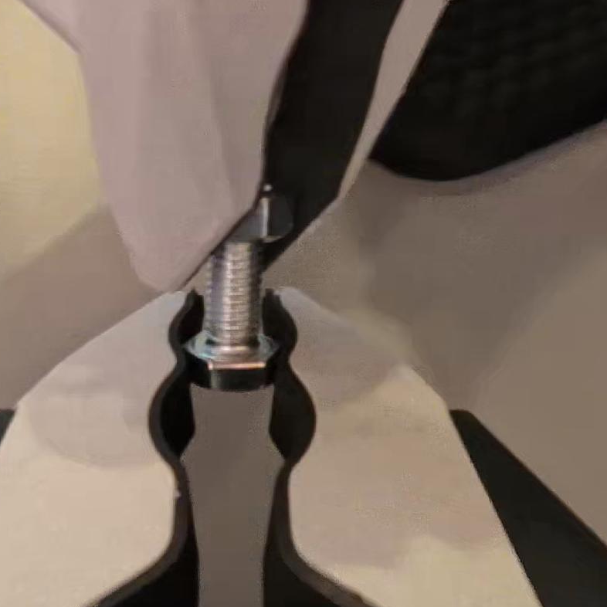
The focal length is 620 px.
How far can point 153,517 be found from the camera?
73 millimetres

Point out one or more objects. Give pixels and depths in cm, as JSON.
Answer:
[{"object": "bolt", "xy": [232, 292], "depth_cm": 10.4}, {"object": "hexagonal steel nut", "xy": [229, 364], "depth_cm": 10.3}]

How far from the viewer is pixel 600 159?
0.295 metres

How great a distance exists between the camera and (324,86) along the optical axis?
0.348ft

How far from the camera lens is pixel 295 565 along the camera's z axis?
0.225 ft
